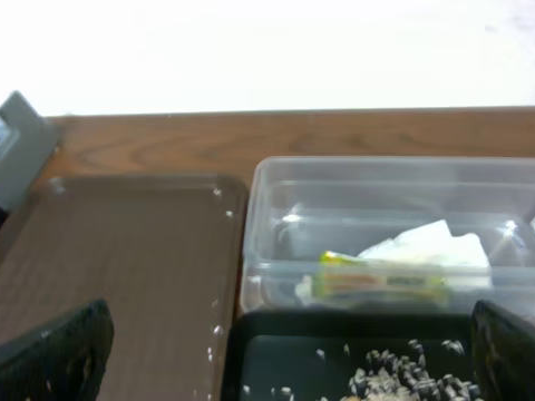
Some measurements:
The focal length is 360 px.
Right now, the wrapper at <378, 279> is 0.238 meters from the gripper tips.
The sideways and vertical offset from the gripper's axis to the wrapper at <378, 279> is 0.080 meters to the right and 0.123 meters down.
